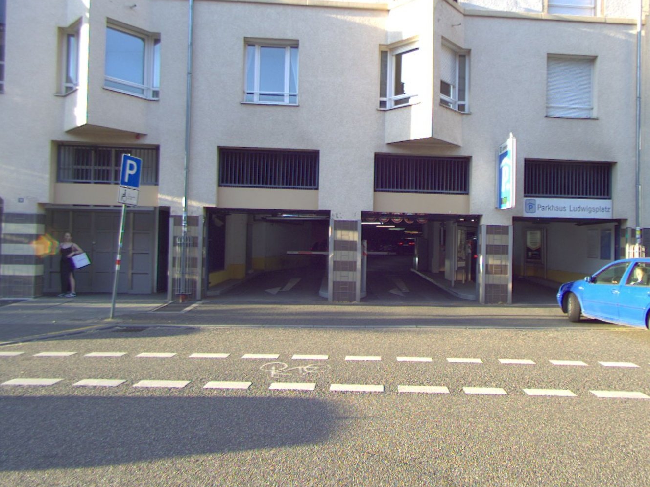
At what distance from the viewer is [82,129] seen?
12539 millimetres

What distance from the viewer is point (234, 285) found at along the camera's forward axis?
49.4ft

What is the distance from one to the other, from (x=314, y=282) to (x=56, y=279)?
741 cm

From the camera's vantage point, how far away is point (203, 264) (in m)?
12.8

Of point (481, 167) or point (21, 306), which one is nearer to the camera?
point (21, 306)

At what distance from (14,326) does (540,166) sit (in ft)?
40.3

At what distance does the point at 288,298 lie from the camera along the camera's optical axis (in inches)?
490

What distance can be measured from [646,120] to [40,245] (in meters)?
16.8

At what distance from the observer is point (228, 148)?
1426cm

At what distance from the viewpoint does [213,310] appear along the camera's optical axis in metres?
10.8

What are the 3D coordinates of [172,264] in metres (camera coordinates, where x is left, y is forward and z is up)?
(3.75, 12.45, -0.49)

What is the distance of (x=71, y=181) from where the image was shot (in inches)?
501

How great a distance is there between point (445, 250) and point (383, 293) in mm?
4688

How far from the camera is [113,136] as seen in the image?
12.5 meters

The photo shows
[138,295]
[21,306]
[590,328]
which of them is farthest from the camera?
[138,295]

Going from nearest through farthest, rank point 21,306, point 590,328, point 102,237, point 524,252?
point 590,328, point 21,306, point 102,237, point 524,252

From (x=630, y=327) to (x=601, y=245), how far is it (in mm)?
5570

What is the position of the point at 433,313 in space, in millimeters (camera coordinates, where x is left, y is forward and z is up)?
(-2409, 10550, -1484)

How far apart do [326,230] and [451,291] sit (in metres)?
4.33

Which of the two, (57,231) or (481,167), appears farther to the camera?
(57,231)

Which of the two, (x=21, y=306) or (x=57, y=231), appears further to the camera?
(x=57, y=231)

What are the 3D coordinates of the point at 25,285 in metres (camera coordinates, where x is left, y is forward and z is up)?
(7.27, 12.60, -0.96)

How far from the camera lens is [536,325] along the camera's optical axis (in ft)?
30.5
